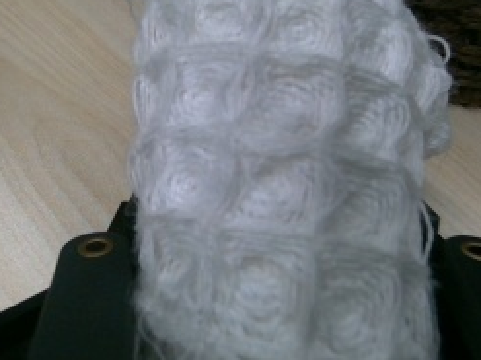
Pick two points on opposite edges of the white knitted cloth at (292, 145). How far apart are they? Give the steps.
Physical size ≈ 6.0 cm
Edge pixels: (133, 145), (443, 145)
Apparent size = 443 - 133 = 310 px
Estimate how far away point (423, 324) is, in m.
0.06
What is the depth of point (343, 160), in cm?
6.4
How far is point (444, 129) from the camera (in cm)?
8.3
